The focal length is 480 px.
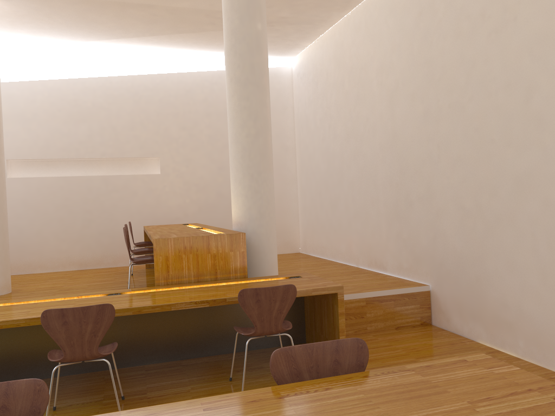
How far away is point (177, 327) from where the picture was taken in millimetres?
3842

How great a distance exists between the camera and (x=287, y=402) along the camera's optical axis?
149 cm

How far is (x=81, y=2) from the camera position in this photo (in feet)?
18.0

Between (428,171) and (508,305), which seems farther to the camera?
(428,171)

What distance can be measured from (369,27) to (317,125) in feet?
6.20

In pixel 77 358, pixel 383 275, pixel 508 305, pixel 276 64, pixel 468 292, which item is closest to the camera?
pixel 77 358

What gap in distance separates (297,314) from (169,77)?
481 cm

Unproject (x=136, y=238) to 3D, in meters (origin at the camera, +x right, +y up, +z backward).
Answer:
(-2.14, -0.47, -7.31)

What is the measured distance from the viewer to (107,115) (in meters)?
7.19

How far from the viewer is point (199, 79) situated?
760 centimetres

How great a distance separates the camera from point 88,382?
11.3 feet

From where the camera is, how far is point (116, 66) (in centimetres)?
735

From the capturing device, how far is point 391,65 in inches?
199

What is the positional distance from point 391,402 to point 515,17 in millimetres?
3091

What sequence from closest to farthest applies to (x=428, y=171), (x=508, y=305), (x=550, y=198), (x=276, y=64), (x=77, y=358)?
(x=77, y=358) < (x=550, y=198) < (x=508, y=305) < (x=428, y=171) < (x=276, y=64)

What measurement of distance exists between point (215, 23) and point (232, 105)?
2171mm

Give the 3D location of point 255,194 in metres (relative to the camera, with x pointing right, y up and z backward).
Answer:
(-0.21, 0.13, -4.53)

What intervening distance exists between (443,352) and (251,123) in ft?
8.48

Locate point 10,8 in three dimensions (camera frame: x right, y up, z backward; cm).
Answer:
(-310, 232, -558)

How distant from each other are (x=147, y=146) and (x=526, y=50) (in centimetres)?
548

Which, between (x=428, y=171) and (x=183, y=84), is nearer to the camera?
(x=428, y=171)

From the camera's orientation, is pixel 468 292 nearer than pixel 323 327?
No

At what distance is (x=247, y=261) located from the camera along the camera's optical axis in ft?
14.9
